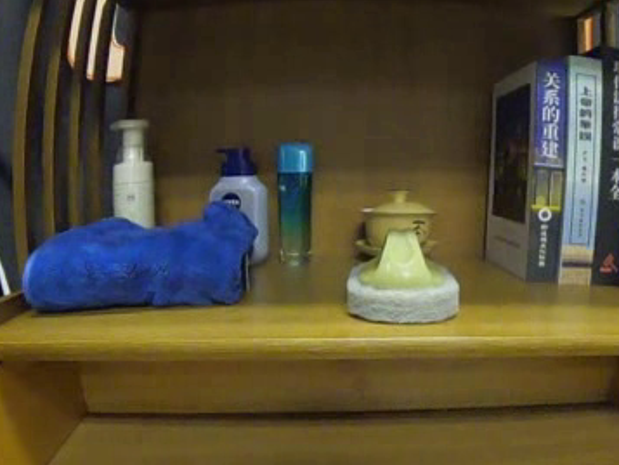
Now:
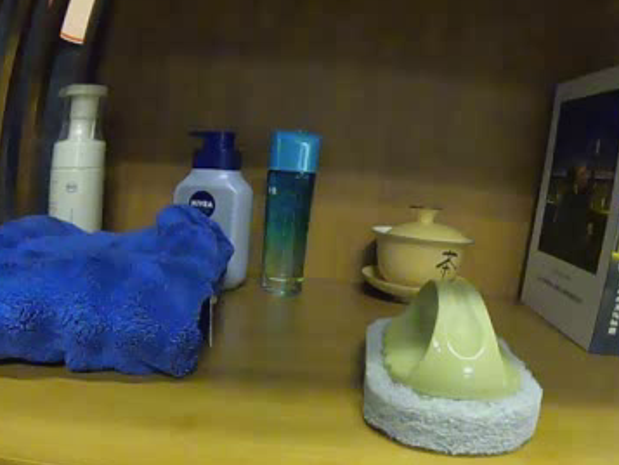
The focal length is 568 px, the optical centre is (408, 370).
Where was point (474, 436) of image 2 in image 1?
[411, 310]
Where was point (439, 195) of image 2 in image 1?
[411, 180]
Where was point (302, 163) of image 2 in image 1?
[302, 166]
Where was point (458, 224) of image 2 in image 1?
[426, 200]
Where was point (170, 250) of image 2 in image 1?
[217, 229]
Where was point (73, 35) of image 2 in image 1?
[115, 80]
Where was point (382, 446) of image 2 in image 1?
[358, 323]
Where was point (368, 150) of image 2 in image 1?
[351, 151]
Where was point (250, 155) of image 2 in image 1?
[262, 163]
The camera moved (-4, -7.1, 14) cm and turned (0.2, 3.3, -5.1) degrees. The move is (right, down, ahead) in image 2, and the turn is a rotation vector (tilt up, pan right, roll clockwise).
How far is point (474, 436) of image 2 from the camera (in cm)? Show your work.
In image 1: (411, 310)
Lens distortion: too large to triangulate
Depth by eye ≈ 21.7 cm
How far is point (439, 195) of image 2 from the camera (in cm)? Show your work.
In image 1: (411, 180)
Lens distortion: too large to triangulate
Depth by eye ≈ 49.7 cm
